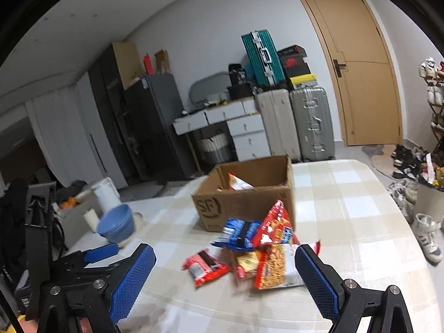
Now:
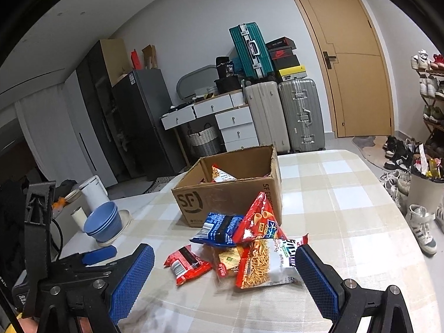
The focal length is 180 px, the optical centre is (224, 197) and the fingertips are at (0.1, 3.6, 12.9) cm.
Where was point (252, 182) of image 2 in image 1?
[270, 191]
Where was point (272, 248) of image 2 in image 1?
[289, 252]
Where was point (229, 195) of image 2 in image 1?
[247, 202]
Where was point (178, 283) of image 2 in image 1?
[197, 285]
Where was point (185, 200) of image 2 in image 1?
[204, 205]
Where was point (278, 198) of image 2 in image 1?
[293, 206]
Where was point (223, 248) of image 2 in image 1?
[243, 252]
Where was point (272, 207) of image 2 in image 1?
[288, 214]
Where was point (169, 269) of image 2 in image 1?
[188, 271]
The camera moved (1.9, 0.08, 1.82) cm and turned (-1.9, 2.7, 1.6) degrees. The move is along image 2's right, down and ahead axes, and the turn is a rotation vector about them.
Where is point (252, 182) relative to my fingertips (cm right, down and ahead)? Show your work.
Match in image 1: (270, 191)
Lens distortion: small
Corrected for the turn = (270, 191) rotated by (1.9, -2.7, -1.6) degrees = (261, 184)
Disparity in x = 261 - 252 = 9 px, too small to triangulate
Depth ≈ 28.6 cm
Right of the camera = (x - centre x) * depth / focal length = (252 - 224) * 28.6 / 180 = 4.4 cm
Down from the camera = (y - centre y) * depth / focal length = (182 - 197) * 28.6 / 180 = -2.4 cm
Offset = (right, down, depth) - fingertips = (4.4, -2.4, 28.6) - (0.1, 3.6, 12.9) = (4.3, -6.0, 15.7) cm
Is that point where the fingertips would close? no
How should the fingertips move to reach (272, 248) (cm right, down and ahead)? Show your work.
Match in image 1: (289, 252)
Lens distortion: small
Corrected for the turn = (289, 252) rotated by (1.9, -2.7, -1.6) degrees = (280, 243)
Disparity in x = 280 - 272 = 8 px, too small to triangulate
Depth ≈ 22.6 cm
Right of the camera ≈ 6.4 cm
Down from the camera ≈ 6.8 cm
Offset = (right, down, depth) - fingertips = (6.4, 6.8, 22.6) - (0.1, 3.6, 12.9) = (6.3, 3.2, 9.7) cm
Is that point where the fingertips would close? no
